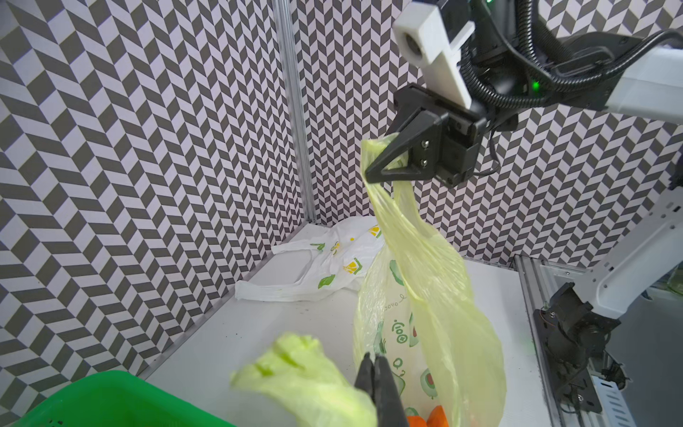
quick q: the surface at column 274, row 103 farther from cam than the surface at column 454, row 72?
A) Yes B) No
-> A
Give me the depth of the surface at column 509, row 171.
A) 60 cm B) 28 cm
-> A
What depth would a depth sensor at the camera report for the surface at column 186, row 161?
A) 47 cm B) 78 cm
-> A
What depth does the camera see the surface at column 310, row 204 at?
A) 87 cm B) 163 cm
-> A
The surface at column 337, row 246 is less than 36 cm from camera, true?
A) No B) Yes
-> A
